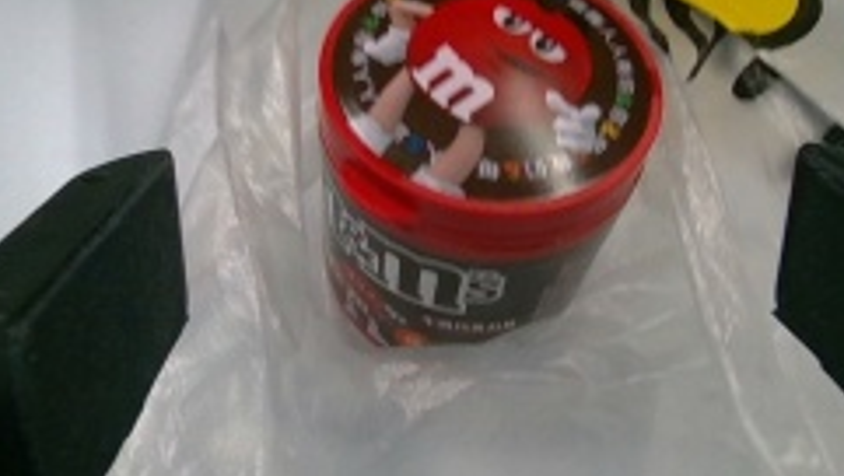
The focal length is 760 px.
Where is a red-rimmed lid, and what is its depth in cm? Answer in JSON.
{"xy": [492, 92], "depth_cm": 13.5}
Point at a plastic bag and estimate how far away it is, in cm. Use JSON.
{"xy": [635, 428], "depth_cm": 17.7}
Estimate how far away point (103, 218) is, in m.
0.078
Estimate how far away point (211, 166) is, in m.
0.214
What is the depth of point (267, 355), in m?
0.181
